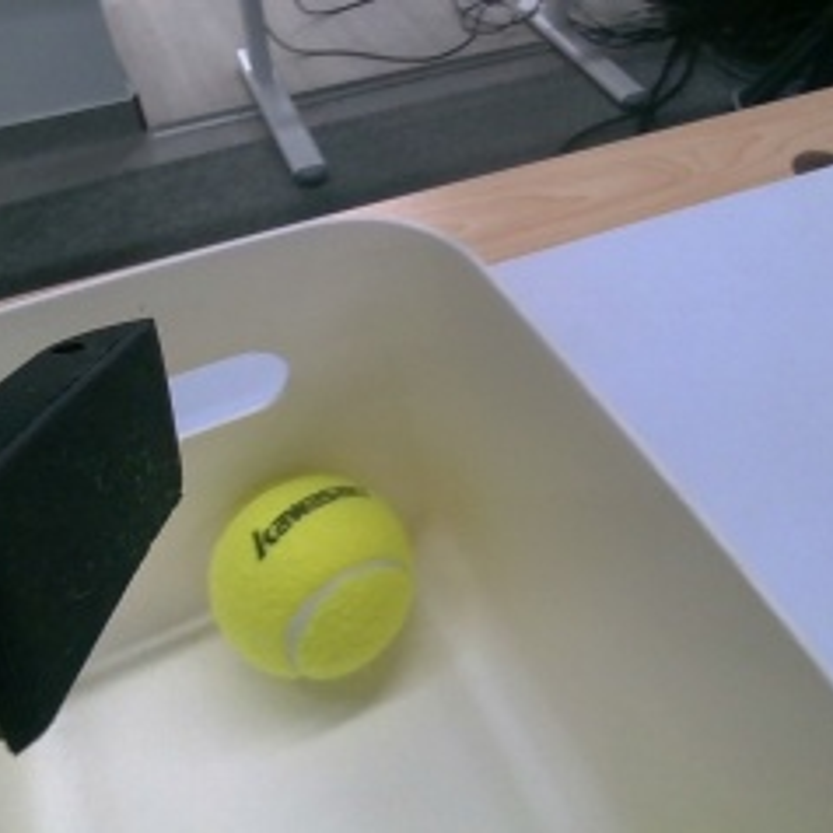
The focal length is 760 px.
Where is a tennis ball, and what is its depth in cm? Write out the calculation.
Pixel: (309, 565)
Endpoints: (211, 577), (411, 577)
Size in the image = 411 − 211 = 200 px
True size ≈ 6.4 cm
Depth = focal length × true size / size in the image = 760 × 6.4 / 200 = 24.3 cm
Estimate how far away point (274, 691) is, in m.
0.267
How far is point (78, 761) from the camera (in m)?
0.250
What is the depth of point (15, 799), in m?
0.239
